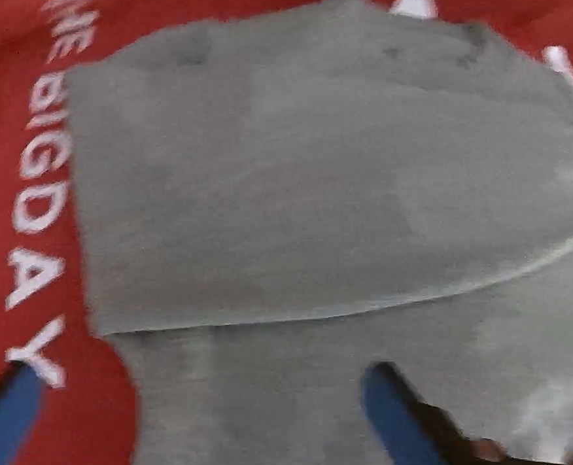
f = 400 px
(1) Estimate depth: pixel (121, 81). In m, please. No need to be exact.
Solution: The camera is 0.22m from pixel (121, 81).
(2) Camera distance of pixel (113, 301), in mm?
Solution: It's about 179mm away.
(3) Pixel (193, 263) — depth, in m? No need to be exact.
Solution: 0.19m or so.
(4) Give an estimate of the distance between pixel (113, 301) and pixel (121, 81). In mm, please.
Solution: Roughly 133mm in a straight line.
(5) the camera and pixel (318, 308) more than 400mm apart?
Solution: no
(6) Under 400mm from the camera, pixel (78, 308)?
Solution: yes
